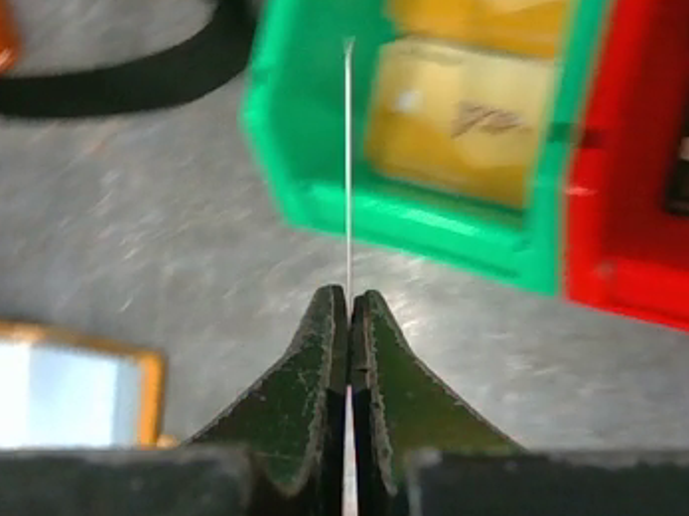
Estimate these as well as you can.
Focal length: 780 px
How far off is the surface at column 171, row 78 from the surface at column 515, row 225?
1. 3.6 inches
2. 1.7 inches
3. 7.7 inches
3. 7.7 inches

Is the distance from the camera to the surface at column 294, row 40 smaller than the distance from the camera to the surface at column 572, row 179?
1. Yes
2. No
2. No

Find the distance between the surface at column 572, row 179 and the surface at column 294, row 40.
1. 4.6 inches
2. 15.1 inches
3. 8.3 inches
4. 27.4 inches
1. 4.6 inches

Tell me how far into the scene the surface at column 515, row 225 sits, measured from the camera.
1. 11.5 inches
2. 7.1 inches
1. 11.5 inches

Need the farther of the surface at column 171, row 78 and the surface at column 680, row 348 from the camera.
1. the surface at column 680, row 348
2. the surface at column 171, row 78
2. the surface at column 171, row 78

